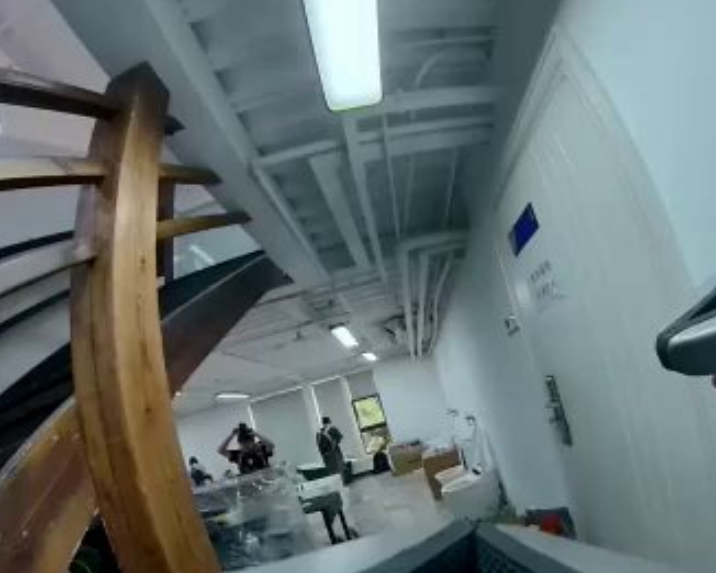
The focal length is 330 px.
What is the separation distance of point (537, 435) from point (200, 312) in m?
1.881

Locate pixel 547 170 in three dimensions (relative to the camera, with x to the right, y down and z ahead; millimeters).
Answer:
(637, -449, 1052)

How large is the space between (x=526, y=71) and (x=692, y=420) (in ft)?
4.204

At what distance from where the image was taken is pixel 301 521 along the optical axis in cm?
133.9

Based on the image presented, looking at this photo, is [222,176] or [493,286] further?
[493,286]

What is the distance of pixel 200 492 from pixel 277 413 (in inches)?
182.28

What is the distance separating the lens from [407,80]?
1.478 meters

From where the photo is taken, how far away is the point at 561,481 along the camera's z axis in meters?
1.357

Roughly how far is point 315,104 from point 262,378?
4.709 meters

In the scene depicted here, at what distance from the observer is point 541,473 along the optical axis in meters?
1.668

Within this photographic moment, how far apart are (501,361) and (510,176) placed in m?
1.315

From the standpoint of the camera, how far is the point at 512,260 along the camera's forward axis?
1.522 meters

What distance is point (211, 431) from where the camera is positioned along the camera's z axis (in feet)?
17.790

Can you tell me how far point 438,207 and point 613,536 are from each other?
230.5 cm

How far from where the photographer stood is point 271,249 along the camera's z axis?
229.3 centimetres

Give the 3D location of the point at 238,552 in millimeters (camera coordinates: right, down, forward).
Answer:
(-496, 888, 976)

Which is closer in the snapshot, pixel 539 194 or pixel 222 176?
pixel 539 194

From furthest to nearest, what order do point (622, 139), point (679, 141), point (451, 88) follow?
point (451, 88) > point (622, 139) > point (679, 141)

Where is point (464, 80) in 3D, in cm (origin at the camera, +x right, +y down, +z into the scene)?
(44.5, -103.3, 150.8)

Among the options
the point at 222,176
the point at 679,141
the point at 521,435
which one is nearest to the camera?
the point at 679,141

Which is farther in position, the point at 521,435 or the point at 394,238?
the point at 394,238

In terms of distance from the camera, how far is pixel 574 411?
1.107 metres

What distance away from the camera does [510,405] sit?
6.881ft
